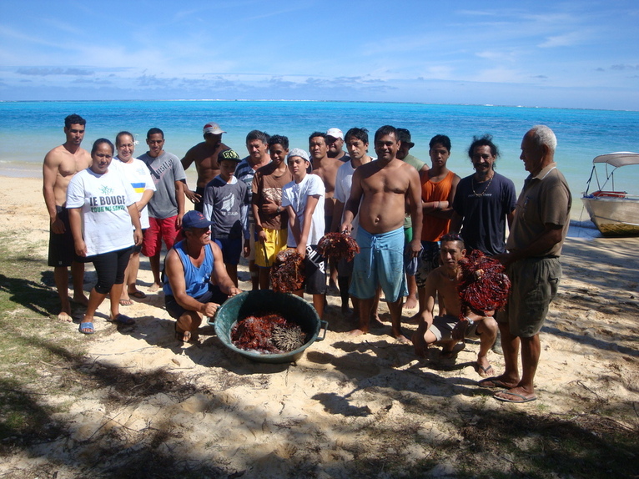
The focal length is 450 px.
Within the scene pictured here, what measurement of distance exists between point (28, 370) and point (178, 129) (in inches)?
1394

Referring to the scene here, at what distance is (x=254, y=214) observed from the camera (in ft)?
16.6

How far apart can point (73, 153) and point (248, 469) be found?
12.7 ft

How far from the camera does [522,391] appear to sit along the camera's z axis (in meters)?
3.52

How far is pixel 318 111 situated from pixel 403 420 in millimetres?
76316

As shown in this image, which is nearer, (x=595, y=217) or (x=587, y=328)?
(x=587, y=328)

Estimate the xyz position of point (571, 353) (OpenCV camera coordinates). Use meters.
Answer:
(2.44, 1.10, 4.34)

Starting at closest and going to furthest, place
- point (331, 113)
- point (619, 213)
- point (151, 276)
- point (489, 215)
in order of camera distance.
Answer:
point (489, 215)
point (151, 276)
point (619, 213)
point (331, 113)

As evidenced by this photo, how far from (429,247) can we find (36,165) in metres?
19.4

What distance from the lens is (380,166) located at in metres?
4.48

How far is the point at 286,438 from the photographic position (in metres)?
3.08

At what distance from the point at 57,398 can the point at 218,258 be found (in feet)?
5.77

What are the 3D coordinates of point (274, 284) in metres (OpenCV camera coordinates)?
(-0.45, 0.44, 4.41)

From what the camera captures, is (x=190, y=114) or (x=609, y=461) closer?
(x=609, y=461)

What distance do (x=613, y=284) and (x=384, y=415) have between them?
484cm

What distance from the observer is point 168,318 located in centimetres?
505

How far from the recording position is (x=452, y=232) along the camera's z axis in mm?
4617

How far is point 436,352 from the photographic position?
4340 millimetres

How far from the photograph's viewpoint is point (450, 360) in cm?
420

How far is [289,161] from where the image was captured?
4676 millimetres

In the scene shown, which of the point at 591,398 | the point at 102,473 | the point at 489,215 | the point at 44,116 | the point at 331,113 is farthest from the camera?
the point at 331,113

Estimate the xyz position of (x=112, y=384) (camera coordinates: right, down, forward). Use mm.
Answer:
(-1690, 1180, 3664)
